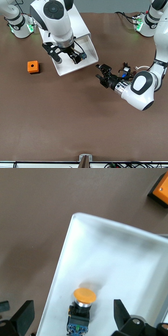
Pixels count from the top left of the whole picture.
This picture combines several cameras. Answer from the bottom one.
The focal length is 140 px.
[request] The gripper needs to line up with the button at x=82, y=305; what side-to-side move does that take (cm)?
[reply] Probably 1.1 cm to the right.
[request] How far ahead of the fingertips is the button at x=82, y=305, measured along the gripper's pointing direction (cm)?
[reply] Around 5.0 cm forward.
